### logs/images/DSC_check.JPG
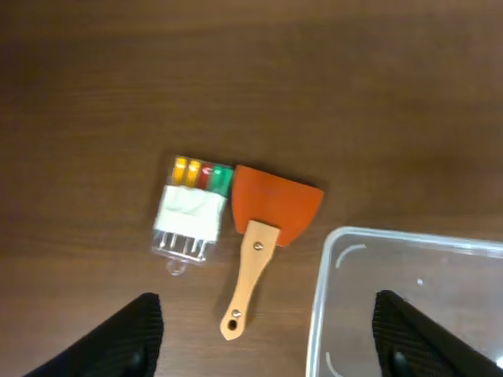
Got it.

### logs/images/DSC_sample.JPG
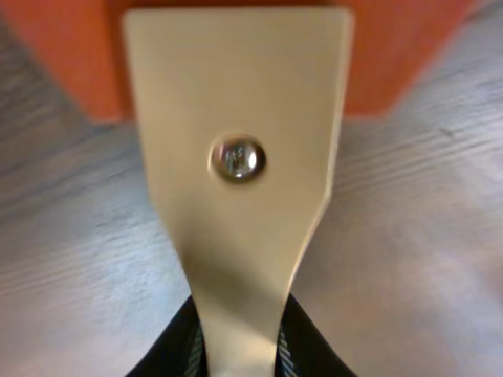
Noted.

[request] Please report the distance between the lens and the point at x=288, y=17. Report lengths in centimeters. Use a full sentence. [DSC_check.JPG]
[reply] In camera coordinates, the point at x=288, y=17 has a depth of 40.0 centimetres.
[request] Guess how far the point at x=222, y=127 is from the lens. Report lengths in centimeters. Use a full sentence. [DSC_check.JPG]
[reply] The camera is separated from the point at x=222, y=127 by 40.1 centimetres.
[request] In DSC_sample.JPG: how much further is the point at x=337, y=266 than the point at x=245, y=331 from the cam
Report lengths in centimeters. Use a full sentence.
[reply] With the point at x=245, y=331 set to zero depth, the point at x=337, y=266 sits at 2.9 centimetres.
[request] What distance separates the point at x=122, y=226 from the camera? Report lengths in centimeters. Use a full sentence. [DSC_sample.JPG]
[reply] The camera is separated from the point at x=122, y=226 by 9.3 centimetres.
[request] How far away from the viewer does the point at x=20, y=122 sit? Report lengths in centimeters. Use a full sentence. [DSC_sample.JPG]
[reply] The range from the camera to the point at x=20, y=122 is 7.5 centimetres.
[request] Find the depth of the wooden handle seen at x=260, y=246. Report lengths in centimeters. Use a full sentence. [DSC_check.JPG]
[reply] From the look of it, the wooden handle seen at x=260, y=246 is 36.9 centimetres from the camera.
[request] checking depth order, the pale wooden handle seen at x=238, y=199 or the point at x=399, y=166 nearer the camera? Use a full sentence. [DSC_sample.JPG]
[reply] Between the point at x=399, y=166 and the pale wooden handle seen at x=238, y=199, the nearer to the camera turns out to be the pale wooden handle seen at x=238, y=199.
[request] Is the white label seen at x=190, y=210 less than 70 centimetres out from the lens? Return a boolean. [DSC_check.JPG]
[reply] True
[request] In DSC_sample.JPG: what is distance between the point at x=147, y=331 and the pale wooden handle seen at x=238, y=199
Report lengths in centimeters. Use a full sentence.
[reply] The Euclidean distance from the point at x=147, y=331 to the pale wooden handle seen at x=238, y=199 measures 8.5 centimetres.
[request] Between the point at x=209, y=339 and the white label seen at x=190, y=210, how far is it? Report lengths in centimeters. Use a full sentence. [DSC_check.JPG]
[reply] The distance of the white label seen at x=190, y=210 from the point at x=209, y=339 is about 14.7 centimetres.
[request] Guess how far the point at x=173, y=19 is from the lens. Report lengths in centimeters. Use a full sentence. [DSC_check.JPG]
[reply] The distance between the lens and the point at x=173, y=19 is 42.5 centimetres.
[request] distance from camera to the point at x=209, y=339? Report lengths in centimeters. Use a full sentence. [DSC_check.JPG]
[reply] Along the camera's viewing axis, the point at x=209, y=339 is 38.0 centimetres out.
